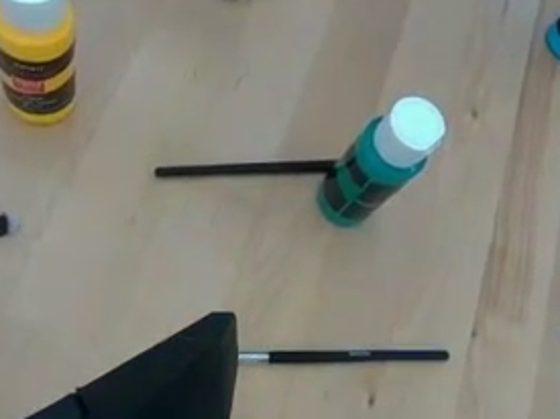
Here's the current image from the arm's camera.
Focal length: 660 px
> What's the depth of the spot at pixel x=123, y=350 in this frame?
12.7in
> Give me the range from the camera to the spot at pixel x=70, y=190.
13.5in
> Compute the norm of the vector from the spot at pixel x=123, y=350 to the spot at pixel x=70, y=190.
3.4in
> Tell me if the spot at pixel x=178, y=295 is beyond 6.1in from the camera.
yes
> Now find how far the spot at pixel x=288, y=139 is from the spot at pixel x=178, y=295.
4.4in
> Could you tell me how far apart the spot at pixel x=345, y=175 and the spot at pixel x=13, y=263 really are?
6.5in
